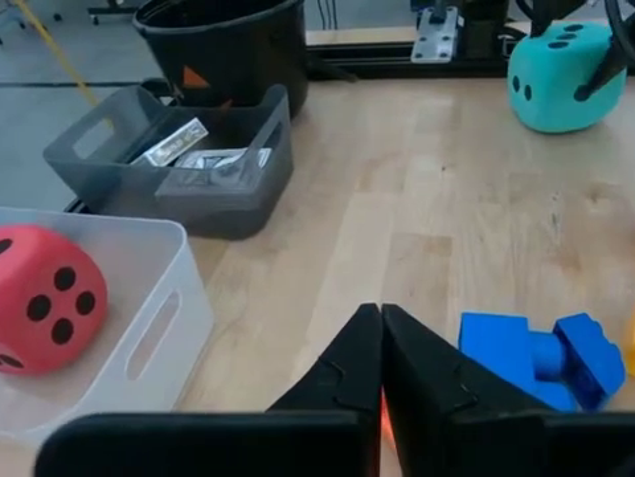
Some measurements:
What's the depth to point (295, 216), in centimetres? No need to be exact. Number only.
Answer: 39
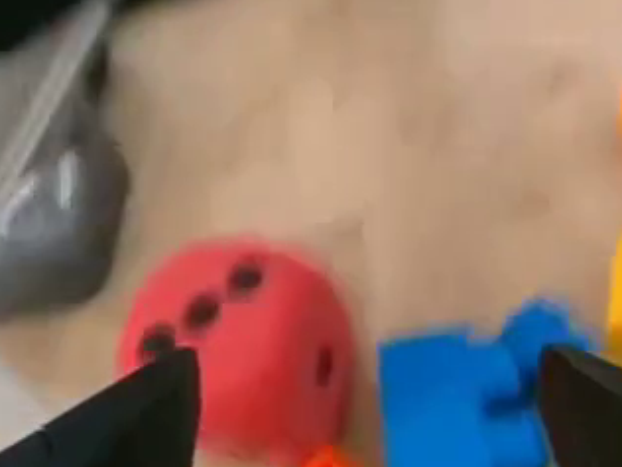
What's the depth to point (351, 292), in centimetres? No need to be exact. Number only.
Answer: 33
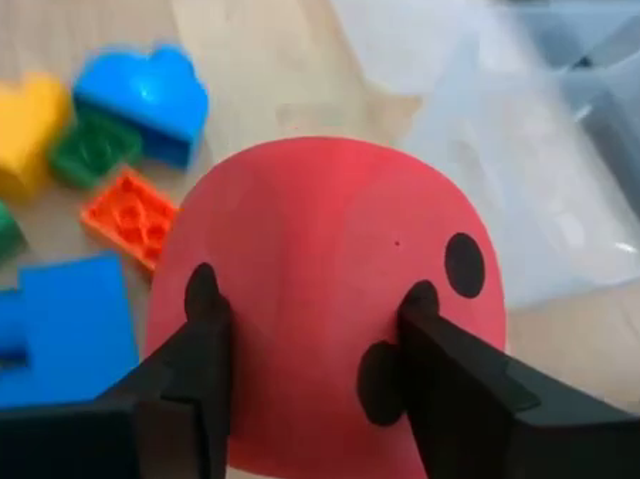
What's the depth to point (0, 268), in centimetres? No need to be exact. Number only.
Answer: 19
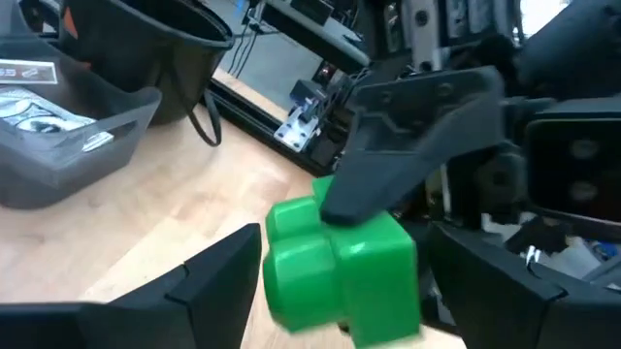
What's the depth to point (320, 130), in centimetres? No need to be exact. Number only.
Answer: 50
